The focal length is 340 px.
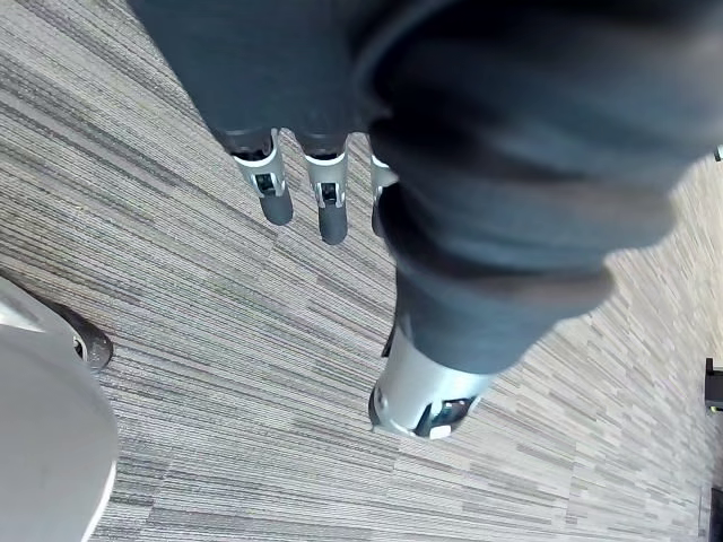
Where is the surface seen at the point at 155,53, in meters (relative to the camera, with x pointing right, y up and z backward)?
(-0.326, 0.341, -0.511)

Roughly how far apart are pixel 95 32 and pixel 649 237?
678mm

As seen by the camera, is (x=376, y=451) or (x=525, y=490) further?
(x=525, y=490)

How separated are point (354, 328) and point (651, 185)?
2.164ft

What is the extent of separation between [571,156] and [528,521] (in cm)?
136.7

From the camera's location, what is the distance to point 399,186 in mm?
86

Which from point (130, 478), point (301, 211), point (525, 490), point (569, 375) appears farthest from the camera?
point (569, 375)

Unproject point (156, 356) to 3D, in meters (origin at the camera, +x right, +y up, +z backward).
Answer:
(-0.320, -0.110, -0.507)

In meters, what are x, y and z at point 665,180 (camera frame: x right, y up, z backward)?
(0.062, 0.022, -0.073)

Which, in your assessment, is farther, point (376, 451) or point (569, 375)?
point (569, 375)

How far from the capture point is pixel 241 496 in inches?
22.44

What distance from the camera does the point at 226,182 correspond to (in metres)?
0.57

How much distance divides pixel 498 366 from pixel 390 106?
87mm

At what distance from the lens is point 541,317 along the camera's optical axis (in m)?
0.08

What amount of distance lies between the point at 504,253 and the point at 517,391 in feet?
3.83

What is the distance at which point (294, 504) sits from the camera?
24.66 inches

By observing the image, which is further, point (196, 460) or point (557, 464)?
point (557, 464)

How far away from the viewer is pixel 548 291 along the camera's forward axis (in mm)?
76

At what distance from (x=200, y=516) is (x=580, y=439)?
55.52 inches

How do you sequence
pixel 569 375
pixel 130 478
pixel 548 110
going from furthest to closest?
1. pixel 569 375
2. pixel 130 478
3. pixel 548 110

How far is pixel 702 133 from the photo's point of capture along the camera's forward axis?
0.06m

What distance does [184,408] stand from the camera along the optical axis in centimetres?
52.6

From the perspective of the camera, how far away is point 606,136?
0.208ft
